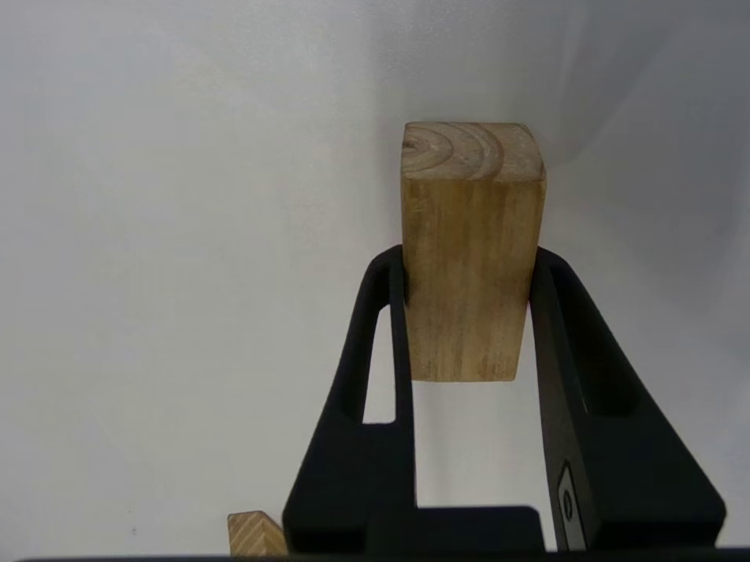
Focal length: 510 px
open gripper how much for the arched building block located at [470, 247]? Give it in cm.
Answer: About 2.8 centimeters.
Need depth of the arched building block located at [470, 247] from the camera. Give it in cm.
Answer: About 10.6 centimeters.
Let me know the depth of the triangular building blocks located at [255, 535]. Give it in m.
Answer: About 0.269 meters.
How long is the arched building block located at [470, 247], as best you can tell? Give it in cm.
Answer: About 6.4 centimeters.
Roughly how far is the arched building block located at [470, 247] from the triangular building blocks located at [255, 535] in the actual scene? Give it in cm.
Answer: About 23.9 centimeters.
